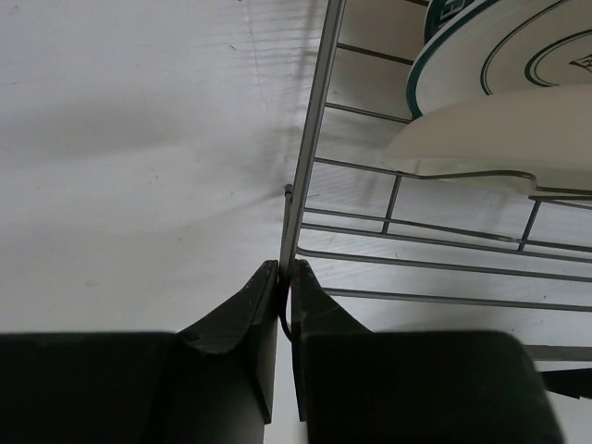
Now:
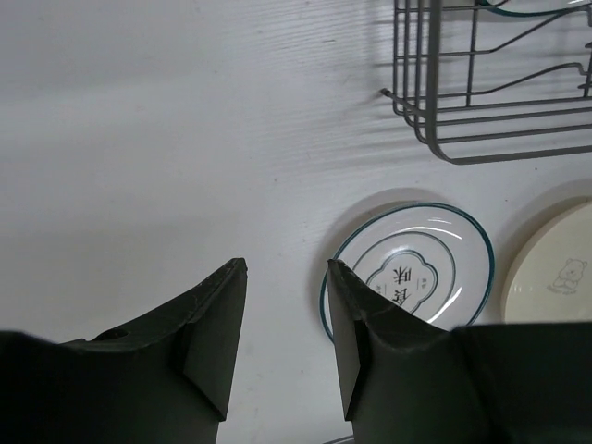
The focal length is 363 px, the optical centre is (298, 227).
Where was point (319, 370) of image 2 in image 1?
out of view
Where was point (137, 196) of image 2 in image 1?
hidden
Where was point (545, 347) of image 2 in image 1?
on the gripper
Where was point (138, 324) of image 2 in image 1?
on the gripper
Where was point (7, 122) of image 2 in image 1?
out of view
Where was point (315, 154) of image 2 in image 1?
hidden
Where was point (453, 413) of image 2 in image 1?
on the gripper
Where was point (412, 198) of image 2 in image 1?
hidden
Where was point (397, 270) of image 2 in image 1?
hidden
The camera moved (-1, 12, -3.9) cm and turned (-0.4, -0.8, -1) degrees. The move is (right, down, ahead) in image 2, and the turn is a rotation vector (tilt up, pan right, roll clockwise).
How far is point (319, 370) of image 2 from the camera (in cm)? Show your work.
In image 1: out of view, so can't triangulate
Depth by eye ≈ 38.8 cm
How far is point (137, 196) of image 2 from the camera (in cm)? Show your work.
In image 1: hidden, so can't triangulate
Depth by eye ≈ 28.8 cm
